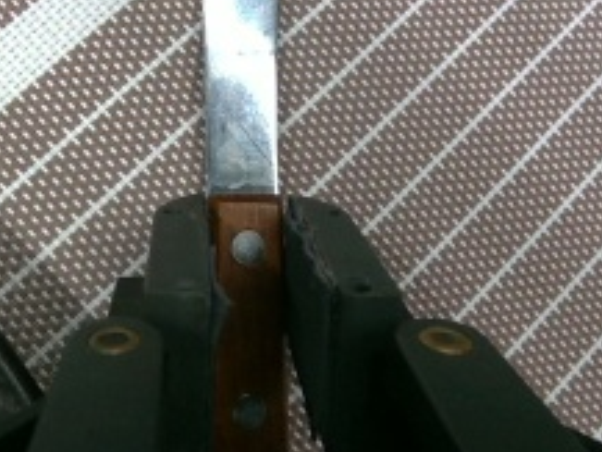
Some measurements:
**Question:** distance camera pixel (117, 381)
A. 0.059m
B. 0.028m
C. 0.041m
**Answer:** A. 0.059m

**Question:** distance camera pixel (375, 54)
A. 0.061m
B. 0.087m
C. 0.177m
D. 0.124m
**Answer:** D. 0.124m

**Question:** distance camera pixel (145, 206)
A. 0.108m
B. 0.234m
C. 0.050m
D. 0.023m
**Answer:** A. 0.108m

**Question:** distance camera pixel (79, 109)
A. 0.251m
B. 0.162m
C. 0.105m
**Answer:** C. 0.105m

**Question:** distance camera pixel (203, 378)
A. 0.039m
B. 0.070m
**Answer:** B. 0.070m

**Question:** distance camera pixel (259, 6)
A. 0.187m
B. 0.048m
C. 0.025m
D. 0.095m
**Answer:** D. 0.095m

